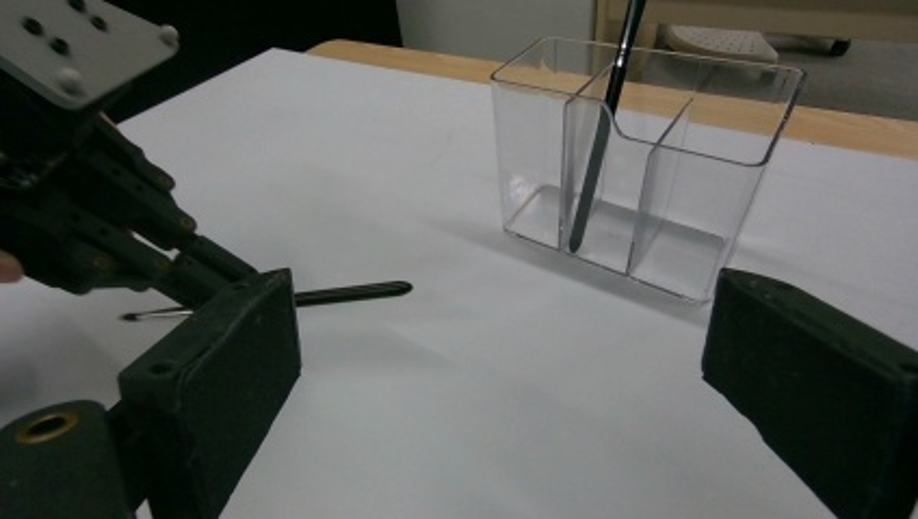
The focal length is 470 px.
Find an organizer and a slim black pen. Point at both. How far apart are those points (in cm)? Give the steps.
Organizer: pixel (696, 124), depth: about 24.1 cm
Slim black pen: pixel (622, 42), depth: about 23.4 cm
Gap in the image plane: about 5.6 cm
Depth gap = 24.1 - 23.4 = 0.7 cm
Distance = sqrt(gap in the image plane^2 + depth gap^2) = sqrt(5.6^2 + 0.7^2) = 5.6 cm
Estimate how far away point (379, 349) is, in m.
0.247
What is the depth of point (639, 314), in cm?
24.4
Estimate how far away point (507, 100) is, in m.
0.233
